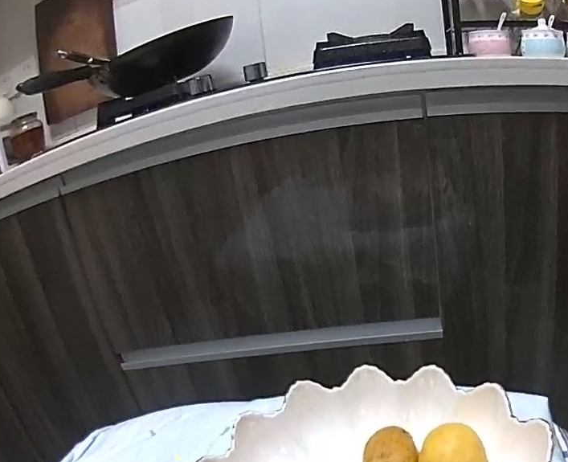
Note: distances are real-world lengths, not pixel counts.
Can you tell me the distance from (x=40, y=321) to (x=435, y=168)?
2.491 ft

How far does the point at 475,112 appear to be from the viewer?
2.022 ft

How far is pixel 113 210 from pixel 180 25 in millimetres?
659

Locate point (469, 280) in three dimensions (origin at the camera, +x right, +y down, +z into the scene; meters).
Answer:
(0.271, 0.069, 0.690)

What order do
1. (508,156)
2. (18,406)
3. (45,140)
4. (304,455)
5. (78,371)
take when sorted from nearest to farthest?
(304,455) < (508,156) < (78,371) < (18,406) < (45,140)

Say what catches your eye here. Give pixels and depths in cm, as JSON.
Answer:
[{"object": "white scalloped bowl", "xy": [252, 452], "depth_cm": 39.3}, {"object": "wok", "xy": [157, 51], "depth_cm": 88.4}]

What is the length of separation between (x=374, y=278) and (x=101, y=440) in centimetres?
44.1

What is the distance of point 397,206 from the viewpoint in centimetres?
68.1

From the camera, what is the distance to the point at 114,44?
125.3 cm

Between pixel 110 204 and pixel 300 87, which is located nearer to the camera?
pixel 300 87

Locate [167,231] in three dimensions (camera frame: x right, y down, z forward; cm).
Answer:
(-18.3, -0.6, 76.9)

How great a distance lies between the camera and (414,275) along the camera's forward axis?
2.317 ft

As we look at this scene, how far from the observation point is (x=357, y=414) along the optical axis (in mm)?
419

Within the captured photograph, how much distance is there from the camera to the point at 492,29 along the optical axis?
86.2 centimetres

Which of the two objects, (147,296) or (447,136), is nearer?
(447,136)

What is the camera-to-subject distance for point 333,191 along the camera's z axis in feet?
2.279

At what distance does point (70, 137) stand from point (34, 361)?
0.666 metres

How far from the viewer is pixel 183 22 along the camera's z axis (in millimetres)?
1205
